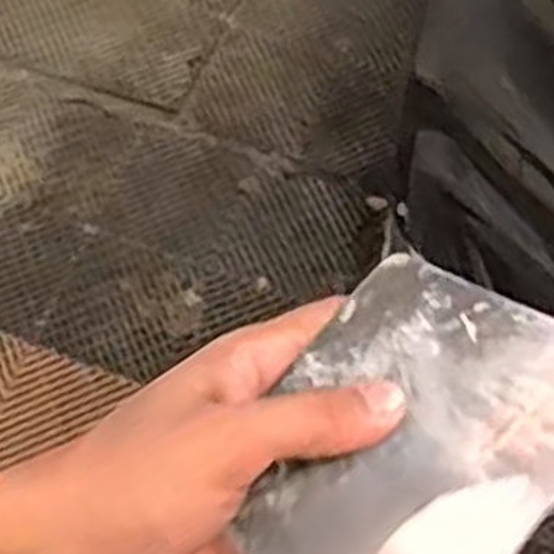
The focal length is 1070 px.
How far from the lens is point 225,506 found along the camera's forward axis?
34.2 cm

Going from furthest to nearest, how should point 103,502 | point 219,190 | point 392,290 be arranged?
1. point 219,190
2. point 392,290
3. point 103,502

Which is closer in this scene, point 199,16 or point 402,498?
point 402,498

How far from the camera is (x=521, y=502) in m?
0.34

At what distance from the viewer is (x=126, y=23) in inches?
70.26

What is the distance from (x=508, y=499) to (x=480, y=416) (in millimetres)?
31

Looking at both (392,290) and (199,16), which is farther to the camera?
(199,16)

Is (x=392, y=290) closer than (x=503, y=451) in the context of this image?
No

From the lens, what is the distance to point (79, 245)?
1.65m

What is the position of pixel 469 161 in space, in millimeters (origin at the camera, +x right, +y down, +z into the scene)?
(165, -99, 909)

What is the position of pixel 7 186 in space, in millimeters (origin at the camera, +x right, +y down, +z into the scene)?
(-423, -143, 1675)

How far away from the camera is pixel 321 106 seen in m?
1.71

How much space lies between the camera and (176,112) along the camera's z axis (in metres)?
1.71

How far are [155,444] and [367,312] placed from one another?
0.311ft

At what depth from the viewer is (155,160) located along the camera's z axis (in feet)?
5.57

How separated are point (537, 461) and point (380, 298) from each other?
0.266 ft

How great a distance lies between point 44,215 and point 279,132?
39.3 centimetres

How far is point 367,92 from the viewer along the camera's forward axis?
5.575 ft

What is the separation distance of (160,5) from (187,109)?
0.713 feet

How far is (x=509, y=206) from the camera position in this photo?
0.92m

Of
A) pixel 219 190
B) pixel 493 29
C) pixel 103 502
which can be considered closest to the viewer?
pixel 103 502

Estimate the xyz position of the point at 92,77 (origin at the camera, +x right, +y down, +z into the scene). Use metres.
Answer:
(-0.308, -0.332, 1.758)

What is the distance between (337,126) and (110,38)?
420 mm
